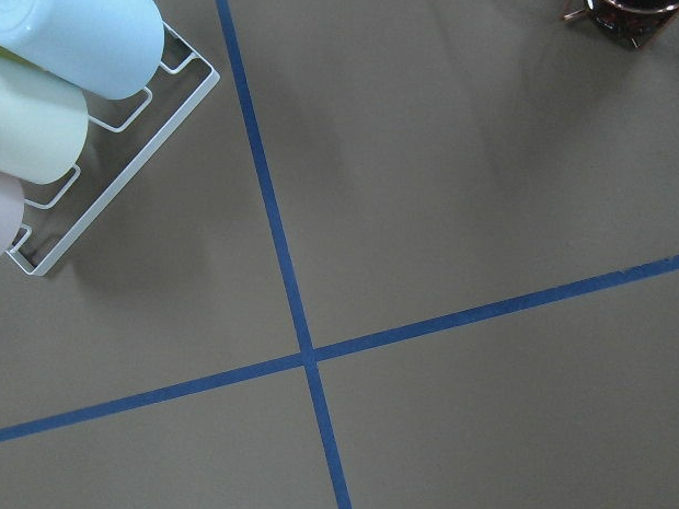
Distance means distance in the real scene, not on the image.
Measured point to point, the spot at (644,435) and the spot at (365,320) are 21cm apart.
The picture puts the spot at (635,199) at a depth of 36cm.
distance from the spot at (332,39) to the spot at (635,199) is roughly 26cm
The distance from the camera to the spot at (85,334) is 41cm.
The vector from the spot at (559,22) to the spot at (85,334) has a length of 44cm.
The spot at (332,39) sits 41cm from the camera.
